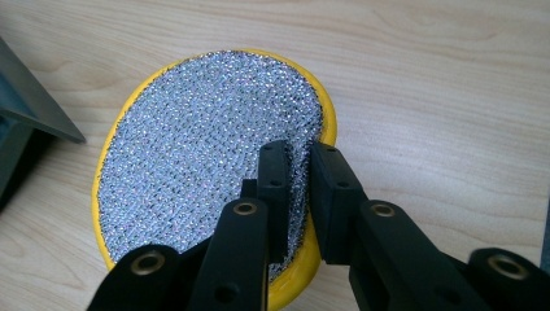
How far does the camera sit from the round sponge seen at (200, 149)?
roughly 0.132m
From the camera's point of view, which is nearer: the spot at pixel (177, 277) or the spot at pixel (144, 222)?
the spot at pixel (177, 277)
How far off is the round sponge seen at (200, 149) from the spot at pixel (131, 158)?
roughly 0.041m
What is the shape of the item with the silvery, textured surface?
The item is round, close to an oval as seen from this angle.
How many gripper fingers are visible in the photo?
Two
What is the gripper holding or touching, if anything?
A sponge-like pad with a yellow rim
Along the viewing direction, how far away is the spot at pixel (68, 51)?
roughly 0.218m
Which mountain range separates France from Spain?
The Pyrenees
